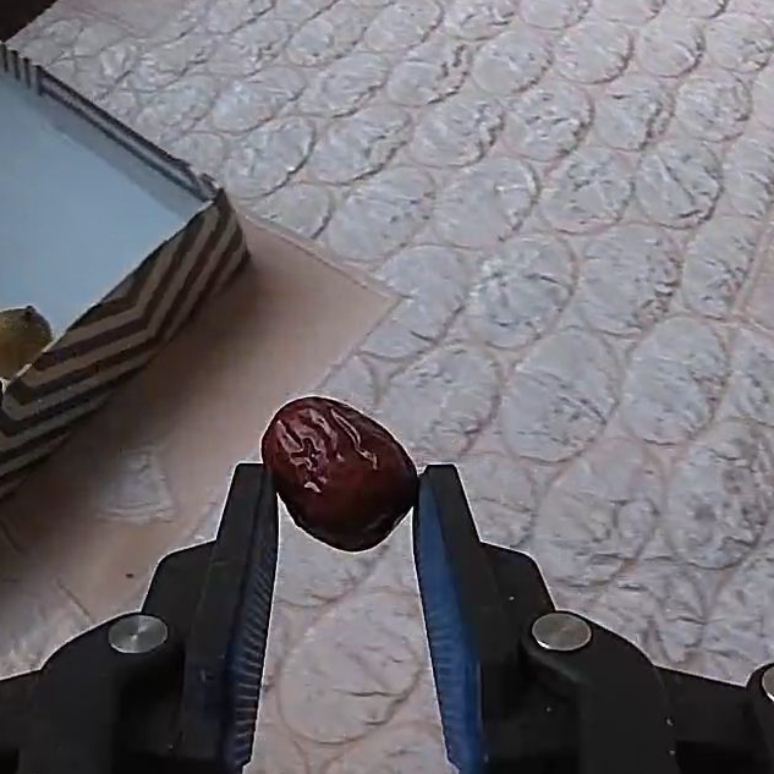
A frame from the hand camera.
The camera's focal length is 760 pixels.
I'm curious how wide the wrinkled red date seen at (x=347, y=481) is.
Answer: 1.1 inches
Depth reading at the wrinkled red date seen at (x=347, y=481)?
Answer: 4.6 inches
